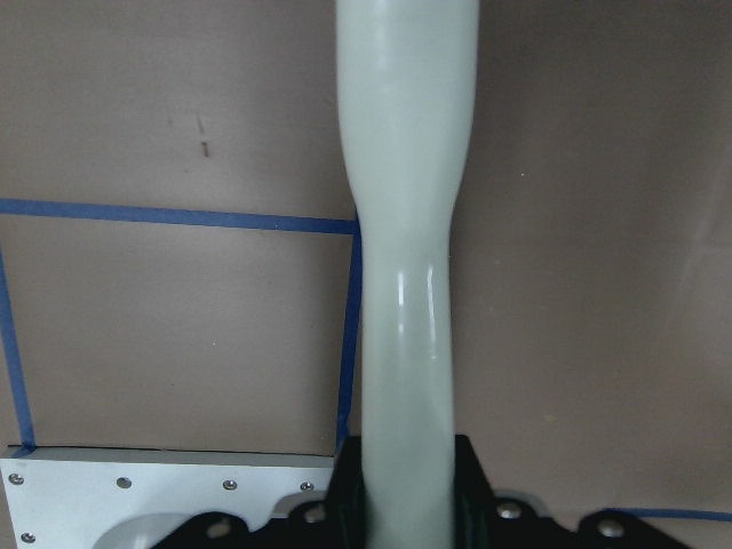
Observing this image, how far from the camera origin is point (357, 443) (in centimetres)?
14.8

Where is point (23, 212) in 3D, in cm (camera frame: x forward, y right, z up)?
(34.0, -22.2, 4.2)

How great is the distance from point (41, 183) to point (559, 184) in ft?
1.100

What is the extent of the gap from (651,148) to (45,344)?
1.434ft

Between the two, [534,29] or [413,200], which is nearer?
[413,200]

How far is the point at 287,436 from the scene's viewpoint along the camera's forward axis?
41.6 centimetres

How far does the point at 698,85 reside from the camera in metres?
0.336

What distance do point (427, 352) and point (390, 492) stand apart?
3.7 centimetres

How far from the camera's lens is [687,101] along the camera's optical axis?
13.35 inches

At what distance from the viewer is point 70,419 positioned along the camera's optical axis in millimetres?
399

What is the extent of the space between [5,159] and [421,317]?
0.315 meters

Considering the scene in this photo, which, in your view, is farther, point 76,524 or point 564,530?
point 76,524

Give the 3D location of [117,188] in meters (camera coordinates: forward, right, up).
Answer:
(0.338, -0.161, 0.057)

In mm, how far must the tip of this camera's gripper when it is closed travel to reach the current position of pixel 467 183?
231

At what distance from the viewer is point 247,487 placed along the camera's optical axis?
41.8 centimetres

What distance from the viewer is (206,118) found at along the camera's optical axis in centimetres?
32.6

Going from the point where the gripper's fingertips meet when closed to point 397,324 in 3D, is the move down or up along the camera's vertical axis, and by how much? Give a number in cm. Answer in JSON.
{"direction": "up", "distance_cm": 4.5}

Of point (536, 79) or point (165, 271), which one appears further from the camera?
point (165, 271)

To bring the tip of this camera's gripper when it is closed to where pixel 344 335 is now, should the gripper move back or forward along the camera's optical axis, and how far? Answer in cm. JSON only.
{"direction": "forward", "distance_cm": 22.7}

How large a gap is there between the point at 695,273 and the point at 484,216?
165 millimetres

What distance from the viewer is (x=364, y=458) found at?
0.468ft

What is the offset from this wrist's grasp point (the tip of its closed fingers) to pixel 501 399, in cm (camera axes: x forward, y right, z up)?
(25.5, 9.1, -3.9)

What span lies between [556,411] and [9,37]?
449mm

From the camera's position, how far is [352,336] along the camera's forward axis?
38.9cm

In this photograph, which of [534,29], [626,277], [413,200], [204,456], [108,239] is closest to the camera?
[413,200]

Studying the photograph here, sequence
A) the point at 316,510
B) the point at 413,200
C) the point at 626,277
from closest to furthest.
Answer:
the point at 316,510 → the point at 413,200 → the point at 626,277

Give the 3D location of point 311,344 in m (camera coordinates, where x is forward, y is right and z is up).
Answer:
(0.388, -0.042, -0.050)
